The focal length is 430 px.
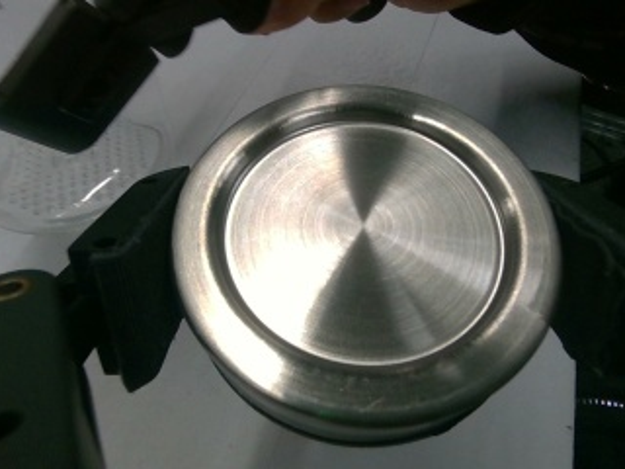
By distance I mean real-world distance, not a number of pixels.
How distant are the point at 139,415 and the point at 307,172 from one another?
12.8 centimetres

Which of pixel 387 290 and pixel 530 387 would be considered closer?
pixel 387 290

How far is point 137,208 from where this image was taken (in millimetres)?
82

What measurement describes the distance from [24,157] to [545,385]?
0.271 meters

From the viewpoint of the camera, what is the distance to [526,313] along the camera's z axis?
71mm

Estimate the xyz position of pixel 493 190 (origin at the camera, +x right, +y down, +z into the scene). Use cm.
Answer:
(3.6, -0.9, 8.3)

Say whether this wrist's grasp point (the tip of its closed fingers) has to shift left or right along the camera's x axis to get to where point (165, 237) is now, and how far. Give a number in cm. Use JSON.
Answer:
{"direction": "left", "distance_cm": 3.7}

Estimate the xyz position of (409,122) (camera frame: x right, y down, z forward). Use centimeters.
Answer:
(2.1, -2.4, 9.0)

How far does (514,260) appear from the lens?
76mm

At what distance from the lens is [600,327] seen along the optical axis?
7.2 cm

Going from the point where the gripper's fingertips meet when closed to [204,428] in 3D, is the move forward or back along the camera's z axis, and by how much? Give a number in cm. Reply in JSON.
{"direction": "forward", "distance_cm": 5.3}

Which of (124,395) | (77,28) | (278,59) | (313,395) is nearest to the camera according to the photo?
(313,395)

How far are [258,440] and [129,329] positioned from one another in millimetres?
106

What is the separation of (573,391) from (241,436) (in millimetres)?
137

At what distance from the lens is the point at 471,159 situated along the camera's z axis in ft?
0.282

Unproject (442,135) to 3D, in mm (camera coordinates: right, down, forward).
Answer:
(27, -21, 89)

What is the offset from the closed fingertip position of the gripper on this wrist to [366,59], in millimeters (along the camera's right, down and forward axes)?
(27, -111, 171)

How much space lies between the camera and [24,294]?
0.068 meters

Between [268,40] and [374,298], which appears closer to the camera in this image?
[374,298]

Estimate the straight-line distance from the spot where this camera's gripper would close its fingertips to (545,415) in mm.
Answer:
130

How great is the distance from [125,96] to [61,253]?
0.387 ft

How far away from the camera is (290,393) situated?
0.218 feet

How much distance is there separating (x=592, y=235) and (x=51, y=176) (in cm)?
23.3

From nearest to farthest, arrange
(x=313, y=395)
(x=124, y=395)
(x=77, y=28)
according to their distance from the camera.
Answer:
(x=313, y=395) → (x=77, y=28) → (x=124, y=395)

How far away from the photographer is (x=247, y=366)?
0.226 ft

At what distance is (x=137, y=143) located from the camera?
231 mm

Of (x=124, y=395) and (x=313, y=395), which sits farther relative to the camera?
(x=124, y=395)
